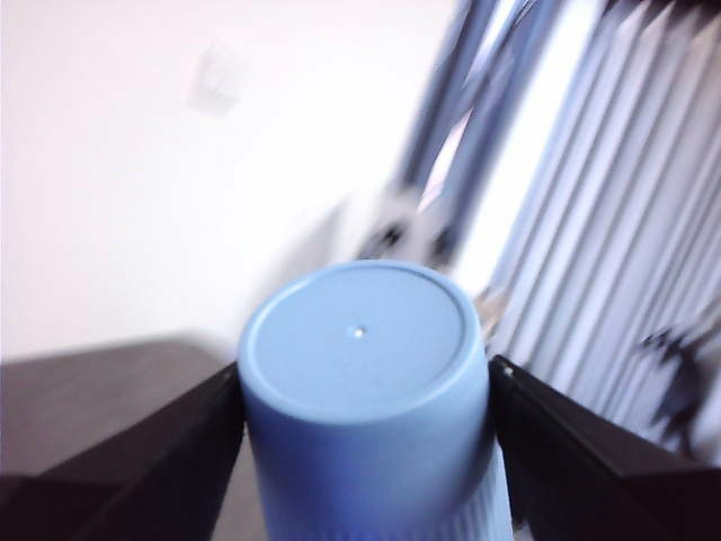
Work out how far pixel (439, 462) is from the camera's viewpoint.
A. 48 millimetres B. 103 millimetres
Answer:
B
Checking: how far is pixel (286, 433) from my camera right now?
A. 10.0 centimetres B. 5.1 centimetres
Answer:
A
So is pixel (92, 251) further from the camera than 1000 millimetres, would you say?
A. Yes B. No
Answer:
B
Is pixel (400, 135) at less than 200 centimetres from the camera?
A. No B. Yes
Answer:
B
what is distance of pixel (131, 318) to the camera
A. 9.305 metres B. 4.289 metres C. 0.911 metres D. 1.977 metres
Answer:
C
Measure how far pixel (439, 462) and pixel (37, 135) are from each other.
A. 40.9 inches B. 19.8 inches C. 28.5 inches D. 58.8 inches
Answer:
C
